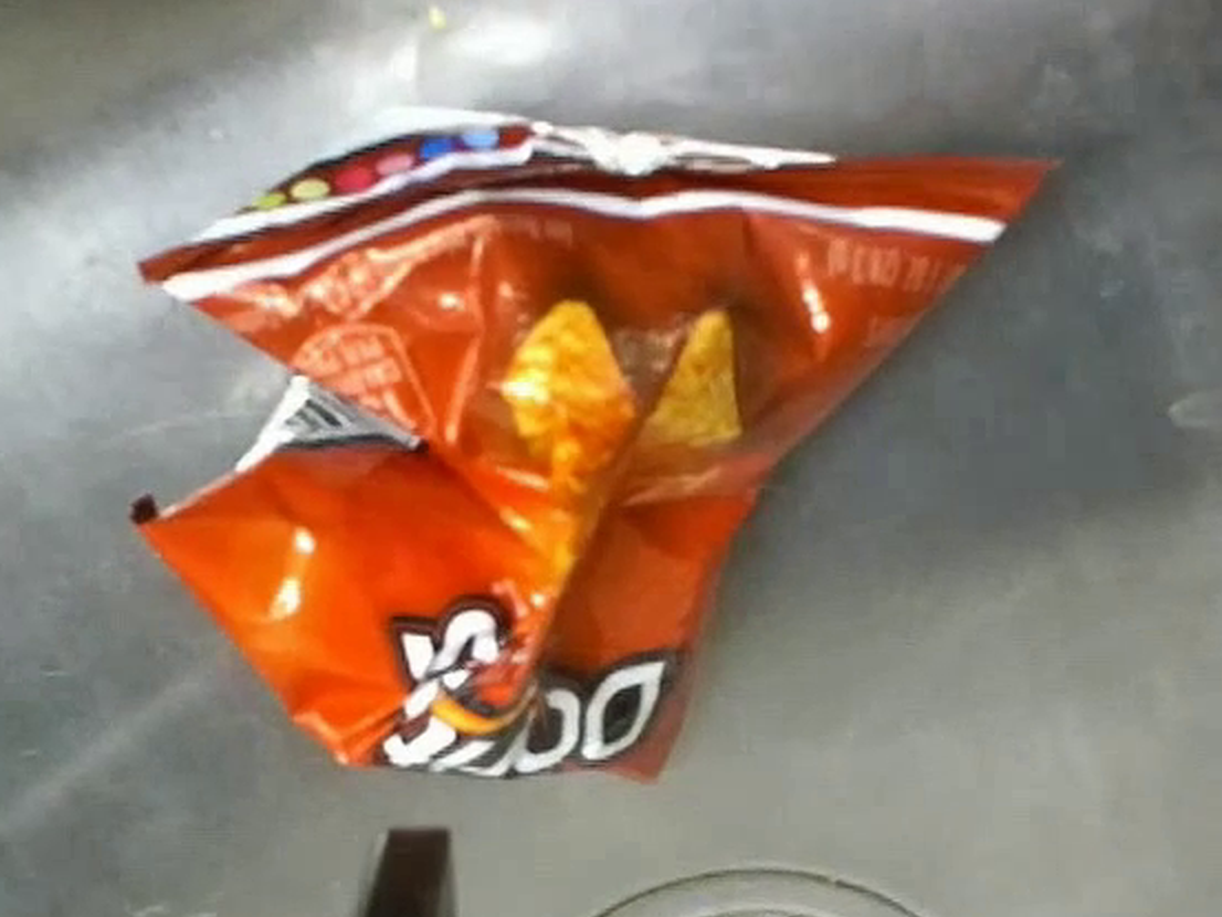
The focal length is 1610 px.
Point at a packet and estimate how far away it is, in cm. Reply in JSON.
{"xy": [575, 312], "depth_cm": 22.5}
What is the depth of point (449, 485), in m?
0.25
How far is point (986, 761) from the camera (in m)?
0.34
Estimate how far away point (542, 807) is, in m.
0.35
